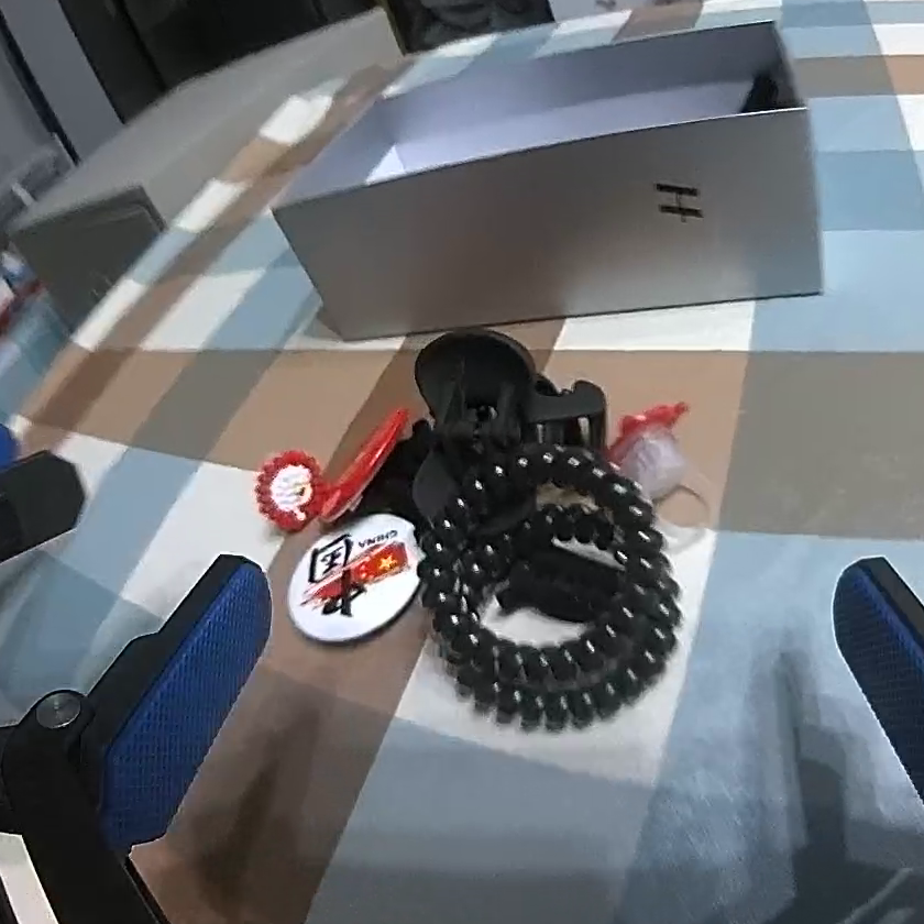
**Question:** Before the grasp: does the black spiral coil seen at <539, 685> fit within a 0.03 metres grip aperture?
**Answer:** nope

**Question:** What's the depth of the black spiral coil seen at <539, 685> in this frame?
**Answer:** The depth is 13.1 centimetres.

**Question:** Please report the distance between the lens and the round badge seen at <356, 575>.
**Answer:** 17.0 centimetres, roughly.

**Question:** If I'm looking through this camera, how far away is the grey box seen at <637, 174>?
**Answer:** Estimated at 19.1 centimetres.

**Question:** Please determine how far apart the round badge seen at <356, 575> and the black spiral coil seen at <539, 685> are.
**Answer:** 6.4 centimetres

